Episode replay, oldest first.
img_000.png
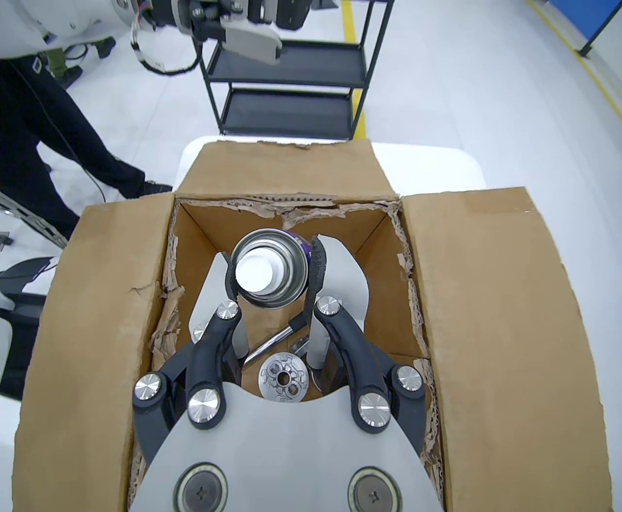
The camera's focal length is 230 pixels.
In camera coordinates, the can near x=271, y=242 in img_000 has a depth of 110mm.
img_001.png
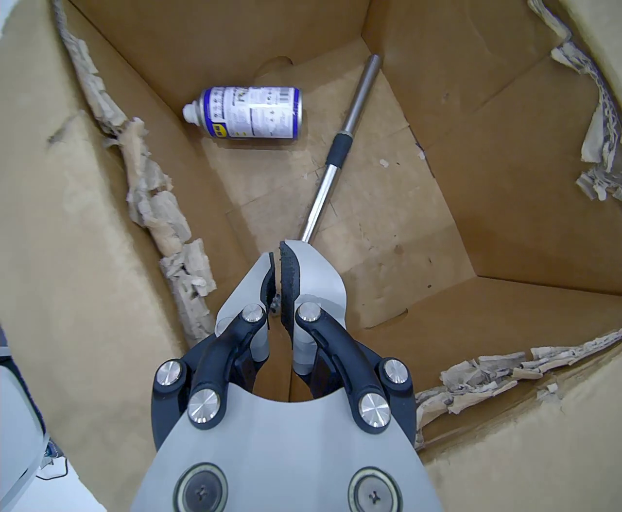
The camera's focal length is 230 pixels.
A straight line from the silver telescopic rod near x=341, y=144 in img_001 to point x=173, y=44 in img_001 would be 155mm long.
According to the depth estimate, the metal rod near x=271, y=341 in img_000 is 316mm from the camera.
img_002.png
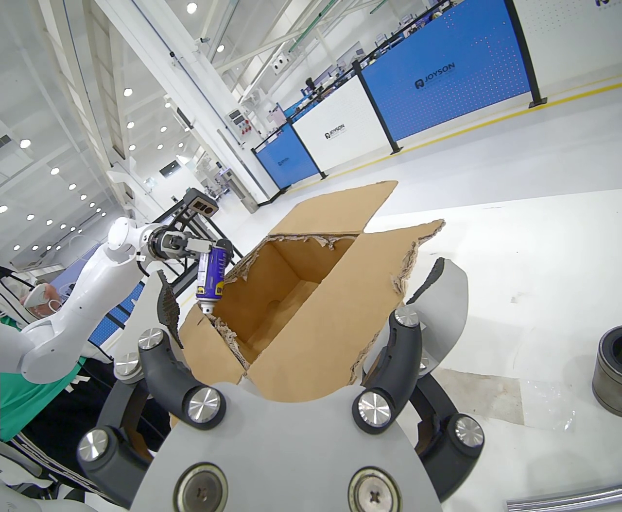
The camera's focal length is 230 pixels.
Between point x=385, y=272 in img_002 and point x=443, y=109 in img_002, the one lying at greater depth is point x=443, y=109 in img_002.
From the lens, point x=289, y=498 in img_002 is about 45mm away.
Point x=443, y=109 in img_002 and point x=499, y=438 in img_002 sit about 3244mm from each other.
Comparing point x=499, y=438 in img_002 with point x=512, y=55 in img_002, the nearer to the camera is point x=499, y=438 in img_002.
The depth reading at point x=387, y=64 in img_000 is 1657mm.
